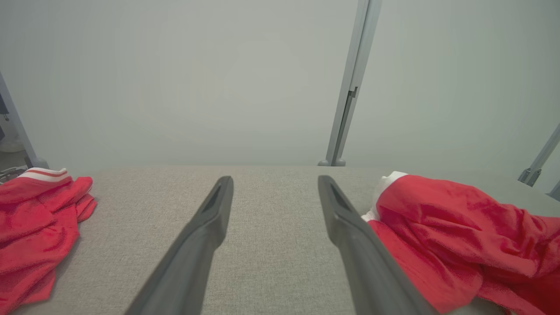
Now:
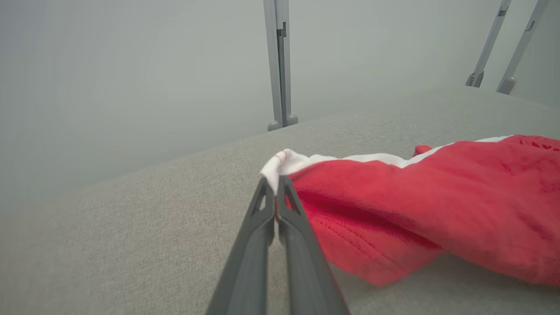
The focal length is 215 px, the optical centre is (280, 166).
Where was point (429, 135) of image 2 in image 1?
hidden
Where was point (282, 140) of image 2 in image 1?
[334, 175]
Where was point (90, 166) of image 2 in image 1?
[179, 152]
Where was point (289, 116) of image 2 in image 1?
[339, 160]
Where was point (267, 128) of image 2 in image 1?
[318, 164]
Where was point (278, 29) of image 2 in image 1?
[350, 91]
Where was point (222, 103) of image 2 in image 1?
[289, 134]
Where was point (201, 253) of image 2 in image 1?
[270, 226]
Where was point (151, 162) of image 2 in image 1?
[221, 163]
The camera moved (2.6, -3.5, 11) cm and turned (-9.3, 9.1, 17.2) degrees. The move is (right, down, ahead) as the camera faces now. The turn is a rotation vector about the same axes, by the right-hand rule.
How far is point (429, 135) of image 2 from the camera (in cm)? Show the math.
Same point in image 1: hidden, so can't triangulate
Depth ≈ 31.4 cm
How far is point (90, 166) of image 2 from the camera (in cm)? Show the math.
Same point in image 1: (179, 152)
Lens distortion: too large to triangulate
Depth ≈ 52.5 cm
